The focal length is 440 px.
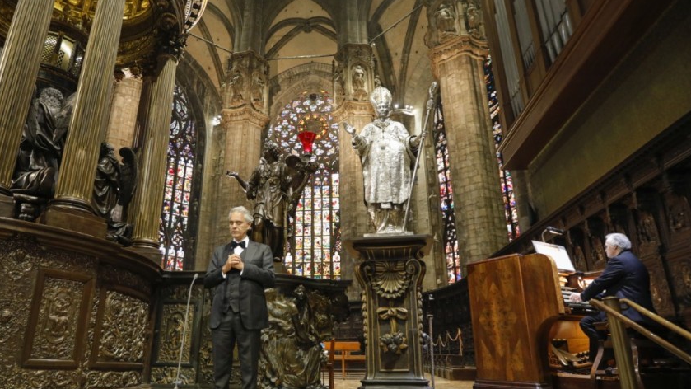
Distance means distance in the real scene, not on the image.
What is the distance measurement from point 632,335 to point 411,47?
17259 millimetres

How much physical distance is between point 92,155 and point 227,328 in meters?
2.15

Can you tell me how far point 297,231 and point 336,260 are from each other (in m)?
2.10

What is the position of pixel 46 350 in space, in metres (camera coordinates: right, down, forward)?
(-1.99, 1.04, 2.87)

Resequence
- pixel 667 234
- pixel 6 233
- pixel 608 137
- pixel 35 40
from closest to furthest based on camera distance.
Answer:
1. pixel 6 233
2. pixel 35 40
3. pixel 667 234
4. pixel 608 137

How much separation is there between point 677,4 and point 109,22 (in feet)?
18.5

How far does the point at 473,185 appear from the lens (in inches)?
415

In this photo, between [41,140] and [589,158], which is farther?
[589,158]

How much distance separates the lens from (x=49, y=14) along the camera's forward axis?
3729 mm

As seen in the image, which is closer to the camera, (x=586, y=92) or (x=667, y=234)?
(x=667, y=234)

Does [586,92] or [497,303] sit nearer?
[497,303]

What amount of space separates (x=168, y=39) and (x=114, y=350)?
4.02 metres

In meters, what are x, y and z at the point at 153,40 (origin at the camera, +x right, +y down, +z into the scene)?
(-2.63, -2.11, 5.99)

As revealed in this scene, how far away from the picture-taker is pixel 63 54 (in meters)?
5.43

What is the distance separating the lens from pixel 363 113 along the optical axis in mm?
15173

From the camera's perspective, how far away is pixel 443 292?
11838mm

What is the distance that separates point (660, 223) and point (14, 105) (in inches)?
227

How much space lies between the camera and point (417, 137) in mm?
4323

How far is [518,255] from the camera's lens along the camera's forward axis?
3.56m

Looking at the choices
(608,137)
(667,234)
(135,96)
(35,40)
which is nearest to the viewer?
(35,40)

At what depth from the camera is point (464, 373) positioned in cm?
939

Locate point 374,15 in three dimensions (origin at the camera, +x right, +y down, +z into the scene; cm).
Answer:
(113, -710, 1764)

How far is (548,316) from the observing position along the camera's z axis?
3243mm
